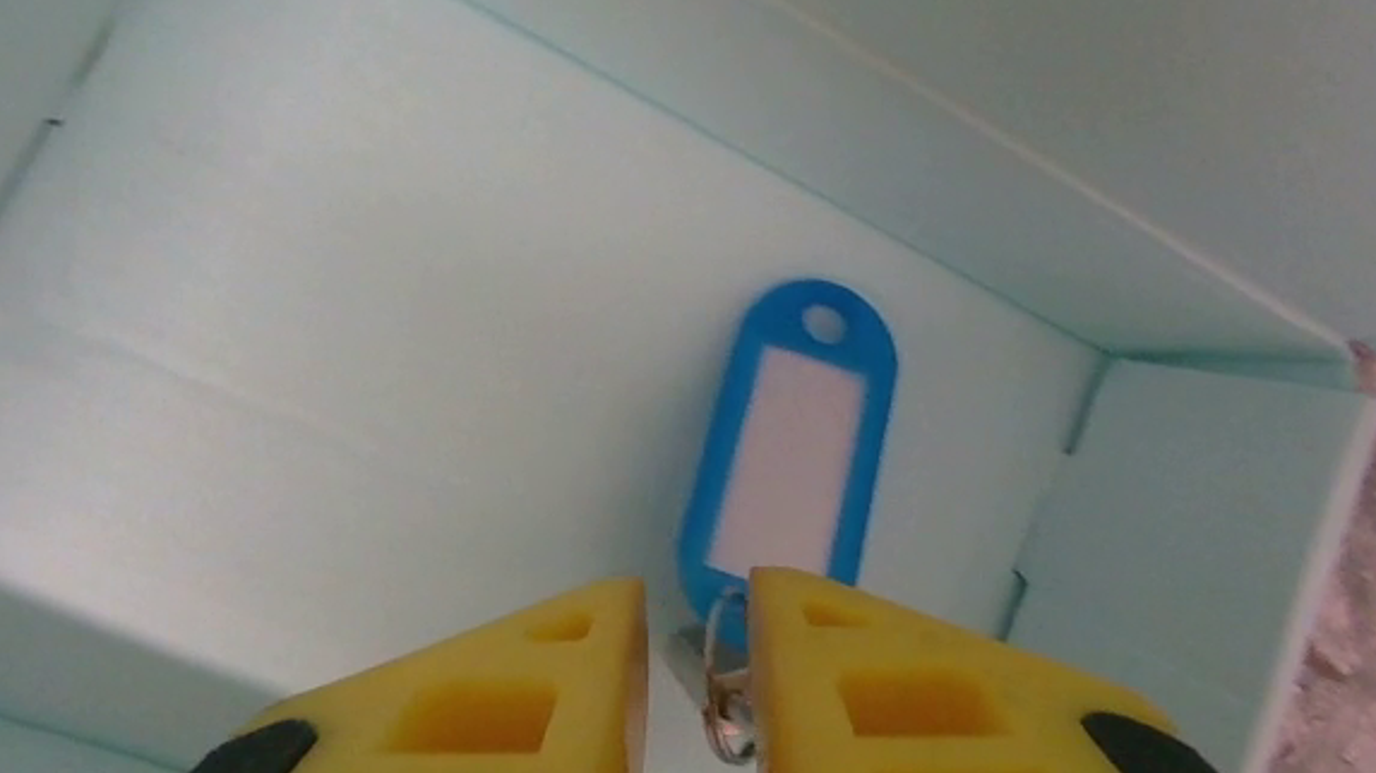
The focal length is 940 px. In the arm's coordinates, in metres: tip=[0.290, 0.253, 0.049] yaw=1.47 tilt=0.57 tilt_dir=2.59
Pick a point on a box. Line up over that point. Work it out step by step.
Box: pixel (407, 54)
Spot straight below the gripper: (632, 547)
Offset right in the image ≈ -0.029 m
Offset up in the image ≈ 0.063 m
Image right, in the arm's axes = (cos(yaw), sin(yaw)) = (cos(1.47), sin(1.47)) = (0.101, 0.995)
Image up, in the arm's axes = (-sin(yaw), cos(yaw)) = (-0.995, 0.101)
Move = offset right · image right + offset up · image up = -0.029 · (0.101, 0.995) + 0.063 · (-0.995, 0.101) = (-0.066, -0.022) m
Goal = tip + move = (0.290, 0.253) + (-0.066, -0.022) = (0.224, 0.231) m
Length of the move = √((-0.066)² + (-0.022)²) = 0.070 m
Lined up already (within 0.02 m)? 0.070 ≥ 0.02, so no
